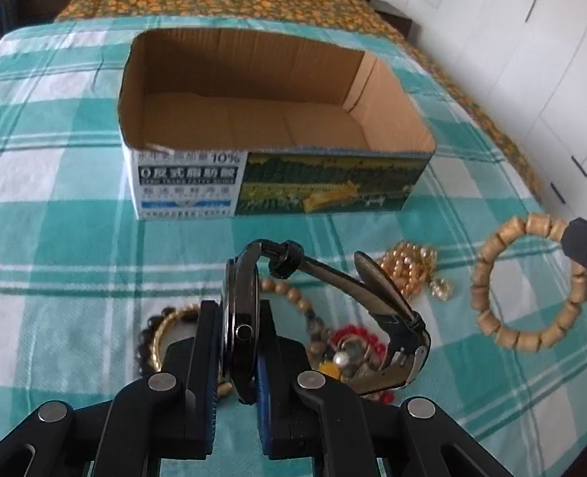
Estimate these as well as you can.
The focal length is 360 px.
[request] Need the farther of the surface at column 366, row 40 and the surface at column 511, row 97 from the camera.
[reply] The surface at column 511, row 97
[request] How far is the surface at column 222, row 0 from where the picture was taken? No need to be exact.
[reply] 147 centimeters
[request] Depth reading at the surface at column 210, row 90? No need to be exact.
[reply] 41 centimeters
